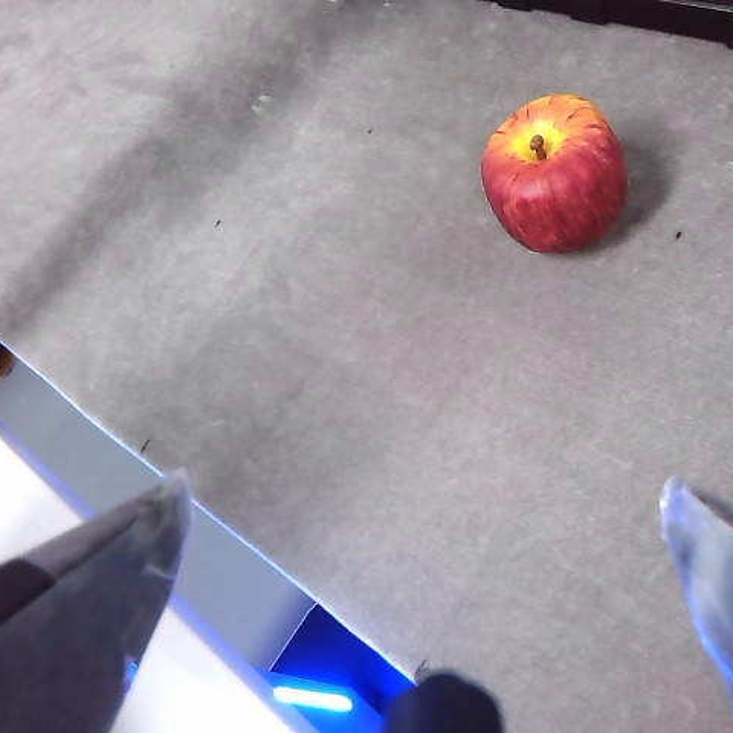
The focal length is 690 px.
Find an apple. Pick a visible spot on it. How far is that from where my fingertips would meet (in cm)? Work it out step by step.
Where the fingertips would meet: at (431, 497), depth ≈ 13.4 cm
Apple: at (553, 171), depth ≈ 31.9 cm
Forward = object depth − fingertip depth = 31.9 − 13.4 = 18.5 cm
Right of the fingertips ≈ 5.6 cm
Down from the fingertips ≈ -11.5 cm
Distance = √(forward² + right² + down²) = √(18.5² + 5.6² + (-11.5)²) = 22.5 cm
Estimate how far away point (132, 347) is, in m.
0.456
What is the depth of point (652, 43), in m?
0.406
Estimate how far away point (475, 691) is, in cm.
16.7
